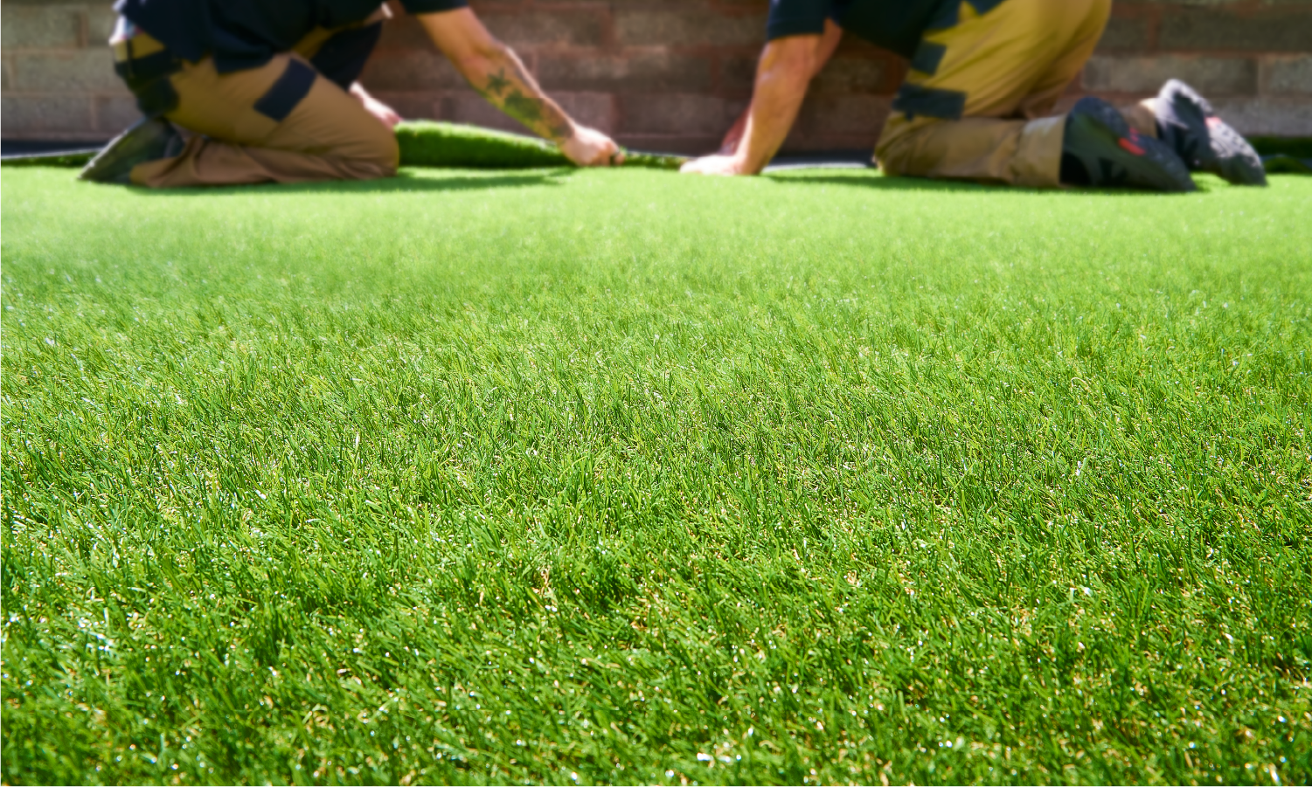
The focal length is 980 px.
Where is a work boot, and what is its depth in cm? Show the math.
Pixel: (1117, 152)
Opposite edges: (1065, 130), (1197, 186)
Apparent size = sqrt((1197 - 1065)^2 + (186 - 130)^2) = 143 px
Actual size ≈ 23.1 cm
Depth = focal length * actual size / apparent size = 980 * 23.1 / 143 = 158.3 cm
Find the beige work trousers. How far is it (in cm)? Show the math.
Pixel: (265, 138)
Opposite edges: (165, 117), (394, 138)
Apparent size = sqrt((394 - 165)^2 + (138 - 117)^2) = 230 px
Actual size ≈ 43.1 cm
Depth = focal length * actual size / apparent size = 980 * 43.1 / 230 = 183.6 cm
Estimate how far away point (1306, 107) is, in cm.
246.8
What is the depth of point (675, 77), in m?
2.495
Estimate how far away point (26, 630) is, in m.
0.576
